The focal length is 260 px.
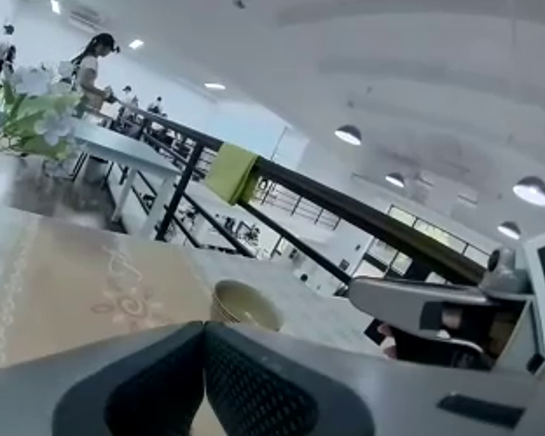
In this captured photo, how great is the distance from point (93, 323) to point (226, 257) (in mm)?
423

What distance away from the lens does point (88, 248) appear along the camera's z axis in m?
0.359

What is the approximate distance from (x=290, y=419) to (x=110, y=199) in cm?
277.7

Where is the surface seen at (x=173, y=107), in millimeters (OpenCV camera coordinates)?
(-1812, -2146, 4518)

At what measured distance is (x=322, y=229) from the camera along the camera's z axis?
6.456m

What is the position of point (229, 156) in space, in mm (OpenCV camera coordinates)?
(-211, -318, 1316)

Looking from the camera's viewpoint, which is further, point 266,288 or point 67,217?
point 67,217

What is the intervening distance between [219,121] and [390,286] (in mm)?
5282

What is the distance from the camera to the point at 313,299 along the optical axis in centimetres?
71.1

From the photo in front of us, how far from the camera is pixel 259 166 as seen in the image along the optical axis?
1211 mm

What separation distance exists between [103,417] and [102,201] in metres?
2.649

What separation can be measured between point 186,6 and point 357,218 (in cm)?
411.1

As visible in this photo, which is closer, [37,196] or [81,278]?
[81,278]

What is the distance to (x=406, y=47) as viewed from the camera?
3.480 m

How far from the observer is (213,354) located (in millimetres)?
97

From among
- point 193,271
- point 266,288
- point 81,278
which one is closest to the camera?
point 81,278

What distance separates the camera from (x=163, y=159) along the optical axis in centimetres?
152.6

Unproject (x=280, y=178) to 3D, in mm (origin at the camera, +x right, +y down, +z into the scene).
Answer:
(35, -163, 1108)

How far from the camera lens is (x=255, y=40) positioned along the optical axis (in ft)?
12.595

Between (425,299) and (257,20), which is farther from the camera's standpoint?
(257,20)

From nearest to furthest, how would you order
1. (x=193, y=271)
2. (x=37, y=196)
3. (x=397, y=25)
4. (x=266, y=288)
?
(x=193, y=271) < (x=266, y=288) < (x=37, y=196) < (x=397, y=25)

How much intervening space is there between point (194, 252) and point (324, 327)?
0.337 metres

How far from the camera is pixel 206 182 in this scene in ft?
4.485
